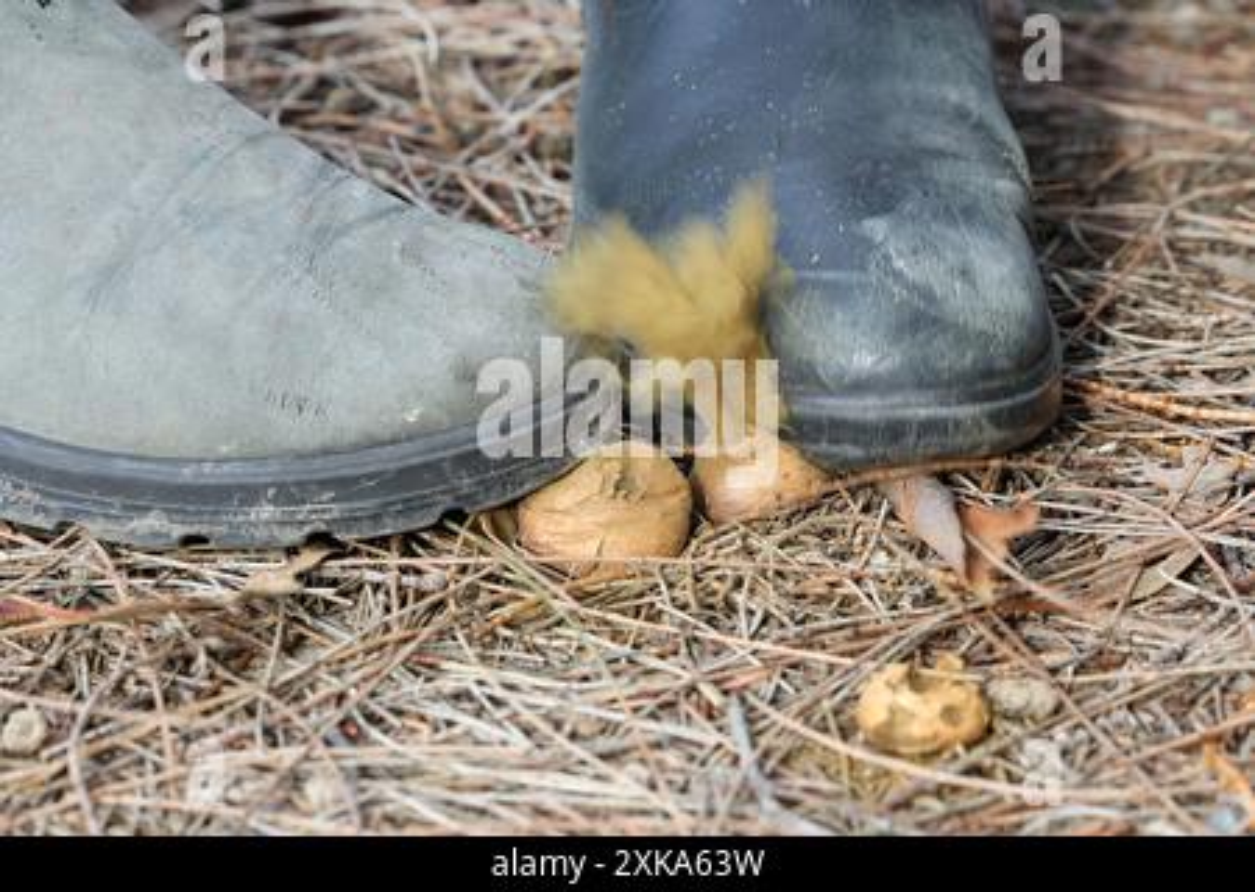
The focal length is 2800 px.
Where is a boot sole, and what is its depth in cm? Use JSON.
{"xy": [927, 422], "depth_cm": 73.8}
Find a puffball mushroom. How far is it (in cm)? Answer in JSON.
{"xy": [609, 511], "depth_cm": 74.4}
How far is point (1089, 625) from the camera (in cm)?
72.3
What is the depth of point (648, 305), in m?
0.757
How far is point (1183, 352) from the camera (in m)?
0.834
